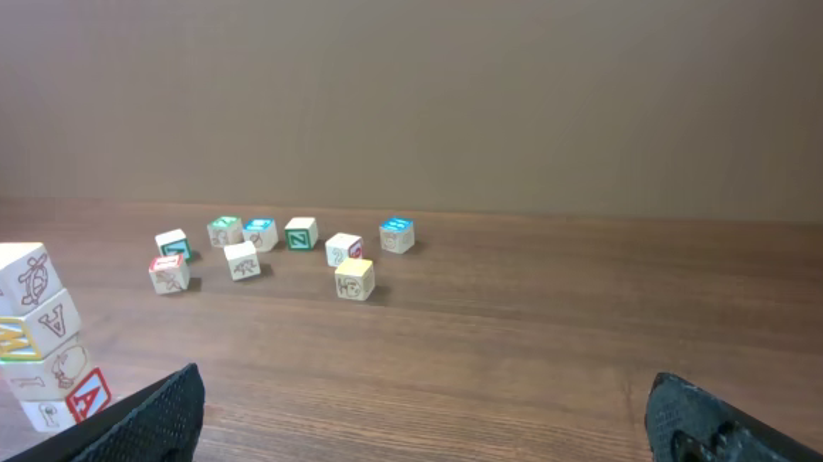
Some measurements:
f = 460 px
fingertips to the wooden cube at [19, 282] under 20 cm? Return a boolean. False
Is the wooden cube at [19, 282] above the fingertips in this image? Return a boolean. True
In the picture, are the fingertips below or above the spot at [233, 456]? Above
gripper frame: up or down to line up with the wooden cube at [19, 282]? Down
